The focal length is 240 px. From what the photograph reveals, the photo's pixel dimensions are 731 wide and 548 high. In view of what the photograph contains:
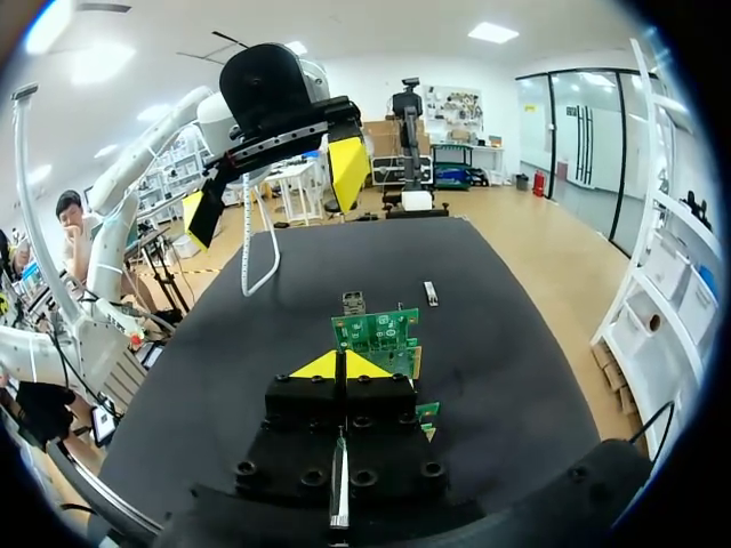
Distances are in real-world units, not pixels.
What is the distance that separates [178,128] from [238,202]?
3.906 m

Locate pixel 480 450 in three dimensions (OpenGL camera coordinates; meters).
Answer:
(0.137, -0.195, -0.170)

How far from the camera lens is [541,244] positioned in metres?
1.812

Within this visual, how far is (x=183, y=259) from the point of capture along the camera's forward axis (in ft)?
8.083

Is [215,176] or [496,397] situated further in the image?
[496,397]

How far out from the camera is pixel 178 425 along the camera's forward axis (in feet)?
0.693

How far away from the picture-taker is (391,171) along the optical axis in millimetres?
3210

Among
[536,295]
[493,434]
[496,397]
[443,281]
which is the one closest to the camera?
[493,434]

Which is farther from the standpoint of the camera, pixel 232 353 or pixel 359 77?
pixel 359 77

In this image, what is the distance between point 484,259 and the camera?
469mm

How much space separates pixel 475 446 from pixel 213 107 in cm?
54.1

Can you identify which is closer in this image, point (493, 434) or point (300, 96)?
point (300, 96)

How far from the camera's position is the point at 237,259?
606 mm

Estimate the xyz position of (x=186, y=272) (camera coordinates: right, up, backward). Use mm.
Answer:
(-1755, -66, -2166)

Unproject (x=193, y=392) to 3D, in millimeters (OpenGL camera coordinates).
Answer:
(-230, -185, -263)

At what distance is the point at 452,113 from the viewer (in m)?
3.159

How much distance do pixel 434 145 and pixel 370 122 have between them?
1.058 metres

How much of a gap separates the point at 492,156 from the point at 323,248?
4.325 metres

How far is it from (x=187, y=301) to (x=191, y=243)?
1158 mm

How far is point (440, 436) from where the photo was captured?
19.8cm

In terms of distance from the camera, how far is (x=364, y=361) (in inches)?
3.95

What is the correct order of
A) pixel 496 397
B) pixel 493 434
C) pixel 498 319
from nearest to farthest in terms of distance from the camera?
pixel 493 434 → pixel 496 397 → pixel 498 319

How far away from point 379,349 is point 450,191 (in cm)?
369.3
